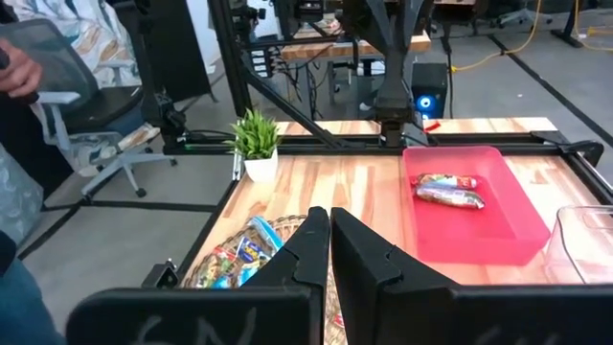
what is distance between the point at (369, 322) and the point at (106, 75)
Give it in m. Answer: Estimated: 2.81 m.
what is distance between the point at (120, 51) and the point at (524, 18)
Give it in m. Answer: Estimated: 5.10 m.
what is distance between the point at (518, 80) and the point at (103, 46)
Give it in m. Answer: Estimated: 3.69 m.
Which is the far one, the point at (106, 75) or the point at (369, 322)? Answer: Farther: the point at (106, 75)
Is the point at (103, 46) more remote from the camera than the point at (518, 80)? Answer: nope
